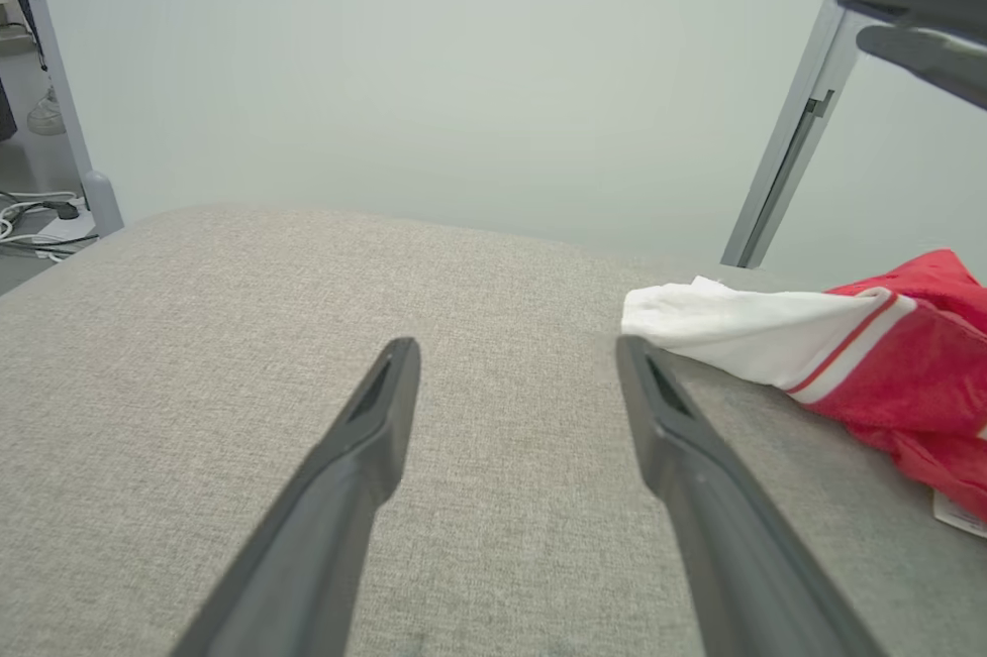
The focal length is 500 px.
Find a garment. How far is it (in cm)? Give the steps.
Pixel: (913, 373)
Opposite edges: (890, 455), (986, 288)
Size in the image = sqrt((986 - 890)^2 + (455 - 288)^2) = 193 px
Physical size ≈ 9.6 cm
Distance from the camera = focal length * physical size / size in the image = 500 * 9.6 / 193 = 24.9 cm
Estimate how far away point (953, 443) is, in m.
0.231
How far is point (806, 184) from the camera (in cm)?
70.3
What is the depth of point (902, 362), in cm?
23.5
